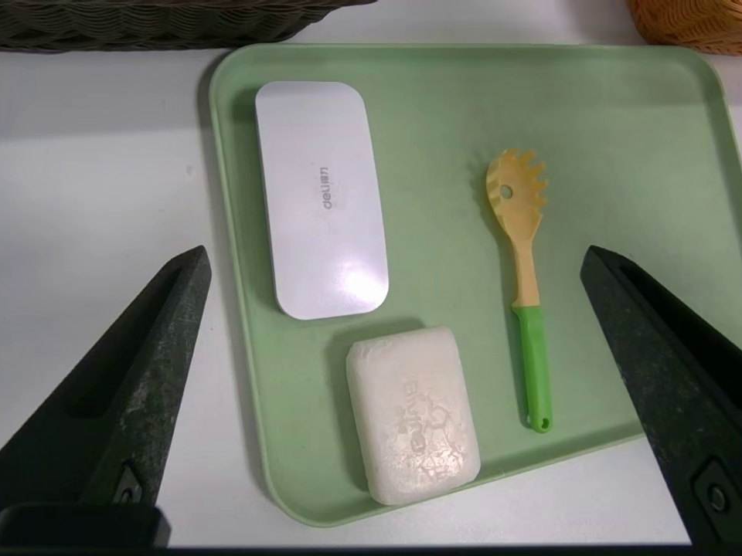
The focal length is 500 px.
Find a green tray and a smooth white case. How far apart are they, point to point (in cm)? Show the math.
Green tray: at (634, 116), depth: about 36.8 cm
Smooth white case: at (322, 201), depth: about 26.0 cm
Offset in the image plane: about 23.9 cm
Depth offset = 36.8 - 26.0 = 10.8 cm
Straight-line distance = sqrt(offset in the image plane^2 + depth offset^2) = sqrt(23.9^2 + 10.8^2) = 26.2 cm
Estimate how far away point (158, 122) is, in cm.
27.9
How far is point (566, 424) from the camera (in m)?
0.314
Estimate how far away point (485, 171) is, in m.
0.328
